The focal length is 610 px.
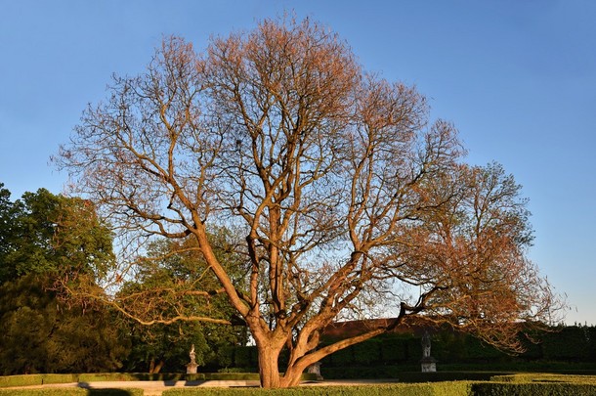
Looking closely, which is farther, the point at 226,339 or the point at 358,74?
the point at 226,339

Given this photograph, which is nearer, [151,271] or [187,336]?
[151,271]

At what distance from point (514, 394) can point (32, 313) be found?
2529cm

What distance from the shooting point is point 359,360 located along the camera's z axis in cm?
3959

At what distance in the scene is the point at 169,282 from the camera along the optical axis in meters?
29.7

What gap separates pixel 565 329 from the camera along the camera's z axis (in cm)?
3334

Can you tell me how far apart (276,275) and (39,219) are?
2498 centimetres

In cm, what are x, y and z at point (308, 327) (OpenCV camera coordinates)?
(29, 361, 1705)

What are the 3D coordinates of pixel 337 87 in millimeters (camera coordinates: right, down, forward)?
(1050, -2931, 16188)

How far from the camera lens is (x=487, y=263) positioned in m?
15.4

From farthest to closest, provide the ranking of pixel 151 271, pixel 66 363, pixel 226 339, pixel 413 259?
pixel 226 339
pixel 66 363
pixel 151 271
pixel 413 259

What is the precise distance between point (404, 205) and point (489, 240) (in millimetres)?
2669

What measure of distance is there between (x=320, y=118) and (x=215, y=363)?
106 feet

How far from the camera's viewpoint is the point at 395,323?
640 inches

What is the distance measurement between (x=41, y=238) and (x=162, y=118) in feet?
77.4

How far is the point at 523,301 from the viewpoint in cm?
1775

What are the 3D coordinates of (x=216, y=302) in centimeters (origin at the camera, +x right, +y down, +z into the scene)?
(-516, 661, 3856)

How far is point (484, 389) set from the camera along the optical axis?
16.7 metres

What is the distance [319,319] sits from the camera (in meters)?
17.0

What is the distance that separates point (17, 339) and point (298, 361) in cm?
2100

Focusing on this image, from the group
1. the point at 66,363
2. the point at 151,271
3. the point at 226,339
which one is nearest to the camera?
the point at 151,271

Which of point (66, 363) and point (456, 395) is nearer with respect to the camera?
point (456, 395)

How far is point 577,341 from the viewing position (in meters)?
33.1
